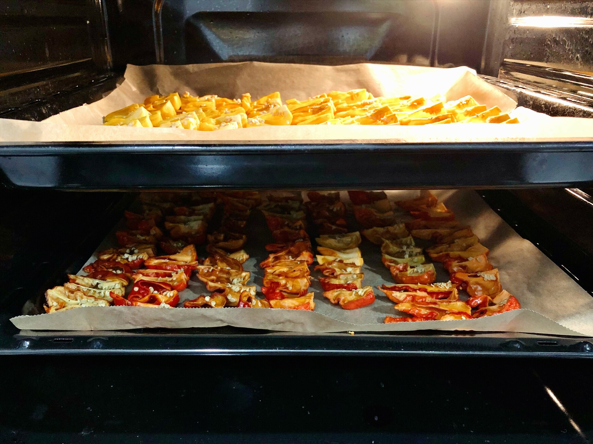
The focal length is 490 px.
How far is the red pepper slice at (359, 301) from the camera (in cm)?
39.0
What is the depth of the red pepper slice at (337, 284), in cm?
40.9
